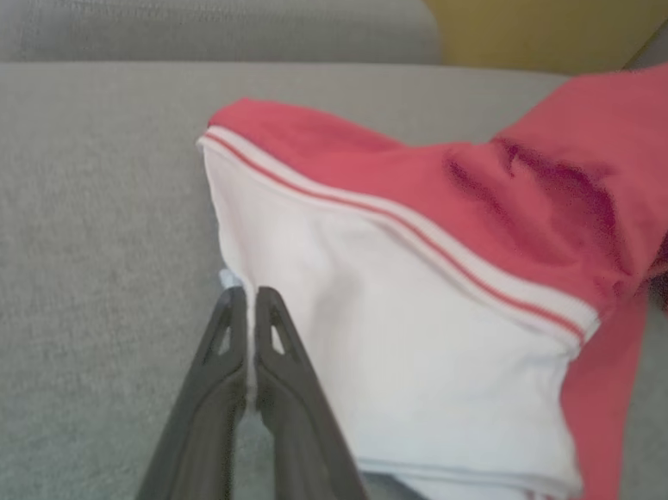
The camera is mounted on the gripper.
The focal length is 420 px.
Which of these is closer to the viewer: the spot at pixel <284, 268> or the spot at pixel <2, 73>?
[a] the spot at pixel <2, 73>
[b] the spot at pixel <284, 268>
b
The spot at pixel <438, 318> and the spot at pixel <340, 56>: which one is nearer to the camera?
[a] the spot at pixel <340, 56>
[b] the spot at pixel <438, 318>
b
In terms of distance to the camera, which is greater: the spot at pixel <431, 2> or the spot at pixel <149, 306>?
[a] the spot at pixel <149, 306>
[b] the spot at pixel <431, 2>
b
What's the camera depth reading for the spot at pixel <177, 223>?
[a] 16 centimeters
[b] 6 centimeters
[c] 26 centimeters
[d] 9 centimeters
a
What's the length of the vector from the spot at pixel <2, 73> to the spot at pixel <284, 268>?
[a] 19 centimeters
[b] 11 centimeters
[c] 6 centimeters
a
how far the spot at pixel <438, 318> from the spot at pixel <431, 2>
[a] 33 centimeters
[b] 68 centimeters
b
